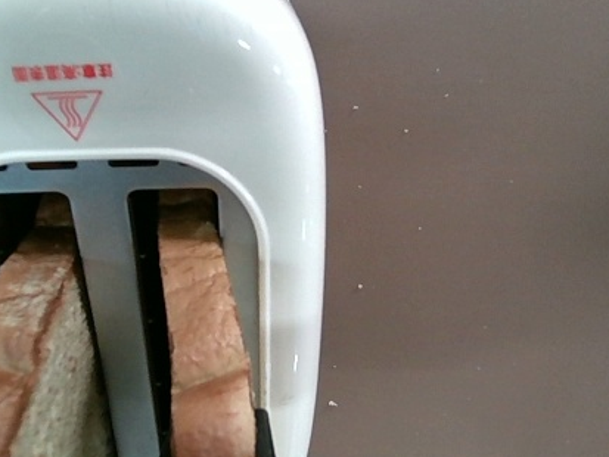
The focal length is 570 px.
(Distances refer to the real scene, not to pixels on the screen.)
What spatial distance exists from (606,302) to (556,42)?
0.186m

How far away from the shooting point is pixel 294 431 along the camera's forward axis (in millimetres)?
200

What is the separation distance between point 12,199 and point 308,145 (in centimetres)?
9.1

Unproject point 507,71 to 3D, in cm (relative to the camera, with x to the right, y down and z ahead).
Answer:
(10.9, -8.5, 31.7)

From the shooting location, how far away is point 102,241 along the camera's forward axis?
16.2 centimetres

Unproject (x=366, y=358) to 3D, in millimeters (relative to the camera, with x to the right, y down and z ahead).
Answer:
(42, 90, 401)

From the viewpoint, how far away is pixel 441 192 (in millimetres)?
347

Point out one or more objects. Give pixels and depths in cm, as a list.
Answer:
- toaster (90, 145): 14.3 cm

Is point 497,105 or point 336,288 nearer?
point 497,105

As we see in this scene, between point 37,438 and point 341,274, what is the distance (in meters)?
0.250

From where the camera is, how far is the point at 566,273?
384 mm

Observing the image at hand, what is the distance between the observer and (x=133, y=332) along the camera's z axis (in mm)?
178

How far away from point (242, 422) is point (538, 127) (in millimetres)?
276

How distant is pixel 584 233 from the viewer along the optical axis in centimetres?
37.2

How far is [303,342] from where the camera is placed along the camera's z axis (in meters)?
0.184

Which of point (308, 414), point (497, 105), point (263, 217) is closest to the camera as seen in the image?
point (263, 217)

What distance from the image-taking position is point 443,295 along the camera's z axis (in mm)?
382

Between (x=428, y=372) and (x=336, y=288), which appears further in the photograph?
(x=428, y=372)
